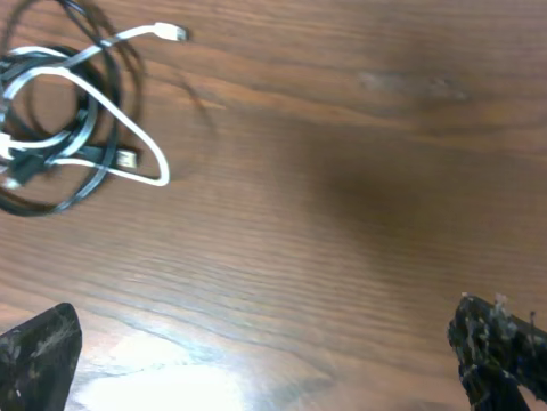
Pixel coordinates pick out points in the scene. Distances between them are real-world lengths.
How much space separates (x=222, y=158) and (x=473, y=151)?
0.19 m

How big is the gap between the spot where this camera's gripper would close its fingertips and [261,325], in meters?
0.17

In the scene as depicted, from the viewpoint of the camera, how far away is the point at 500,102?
290mm

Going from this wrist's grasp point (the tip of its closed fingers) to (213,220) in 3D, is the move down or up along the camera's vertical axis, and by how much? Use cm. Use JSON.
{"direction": "up", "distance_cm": 2.3}

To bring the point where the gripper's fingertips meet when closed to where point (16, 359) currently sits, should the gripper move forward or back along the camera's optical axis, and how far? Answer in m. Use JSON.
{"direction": "back", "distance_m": 0.028}

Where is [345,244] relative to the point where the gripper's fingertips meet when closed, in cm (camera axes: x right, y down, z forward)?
(5.6, -0.6, 17.5)

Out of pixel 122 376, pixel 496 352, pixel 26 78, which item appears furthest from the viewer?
pixel 26 78

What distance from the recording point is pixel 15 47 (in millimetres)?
299

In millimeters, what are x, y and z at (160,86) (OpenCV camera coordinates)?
(-91, -96, 293)

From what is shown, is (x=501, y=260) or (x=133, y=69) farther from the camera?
(x=133, y=69)

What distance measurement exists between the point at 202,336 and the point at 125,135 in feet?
0.54

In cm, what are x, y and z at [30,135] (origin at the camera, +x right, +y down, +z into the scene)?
(-19.2, -5.5, 28.2)

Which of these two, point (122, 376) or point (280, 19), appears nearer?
point (122, 376)

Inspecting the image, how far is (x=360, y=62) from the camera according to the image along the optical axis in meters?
0.30

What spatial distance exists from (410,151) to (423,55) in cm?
8.2

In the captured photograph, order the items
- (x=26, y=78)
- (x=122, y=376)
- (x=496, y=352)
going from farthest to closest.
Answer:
(x=26, y=78) → (x=122, y=376) → (x=496, y=352)

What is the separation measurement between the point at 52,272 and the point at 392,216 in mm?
253

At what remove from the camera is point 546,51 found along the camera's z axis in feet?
0.98

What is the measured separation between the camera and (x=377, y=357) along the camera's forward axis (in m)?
0.26

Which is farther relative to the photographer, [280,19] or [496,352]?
[280,19]

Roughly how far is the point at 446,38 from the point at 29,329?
13.22 inches

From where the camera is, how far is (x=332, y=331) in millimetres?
258

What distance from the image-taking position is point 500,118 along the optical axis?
0.29 m

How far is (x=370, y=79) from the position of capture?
294 mm

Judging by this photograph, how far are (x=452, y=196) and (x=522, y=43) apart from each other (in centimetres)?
14.1

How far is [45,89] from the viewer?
292 millimetres

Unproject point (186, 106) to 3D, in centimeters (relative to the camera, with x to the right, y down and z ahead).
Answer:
(-6.9, -7.8, 29.0)
